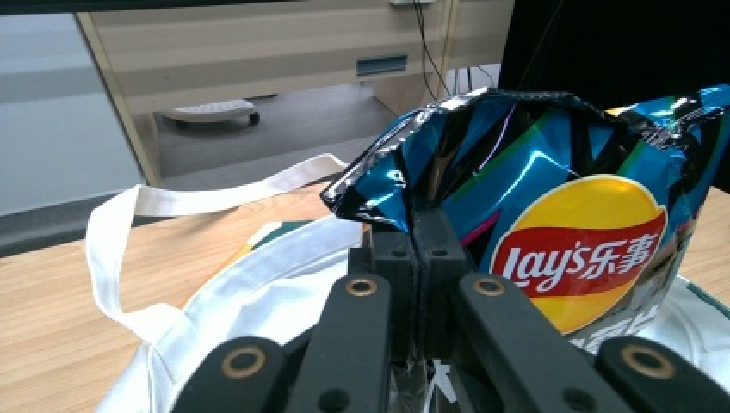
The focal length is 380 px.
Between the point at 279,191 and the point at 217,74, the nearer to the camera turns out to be the point at 279,191.
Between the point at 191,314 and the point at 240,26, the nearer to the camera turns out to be the point at 191,314.
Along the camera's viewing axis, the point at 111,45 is 1.043 m out.
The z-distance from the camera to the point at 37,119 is 1.038 m.
